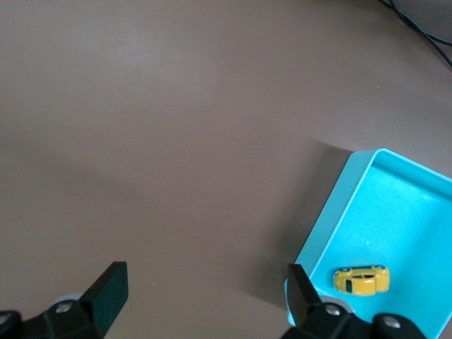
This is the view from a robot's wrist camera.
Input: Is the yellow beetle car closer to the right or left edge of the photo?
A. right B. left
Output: A
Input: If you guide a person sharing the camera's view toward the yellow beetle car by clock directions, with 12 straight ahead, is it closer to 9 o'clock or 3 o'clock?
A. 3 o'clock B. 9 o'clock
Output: A
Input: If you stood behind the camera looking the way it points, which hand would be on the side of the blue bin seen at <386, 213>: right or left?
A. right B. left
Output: A
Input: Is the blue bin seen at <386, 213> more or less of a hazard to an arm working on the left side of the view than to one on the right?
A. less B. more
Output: A
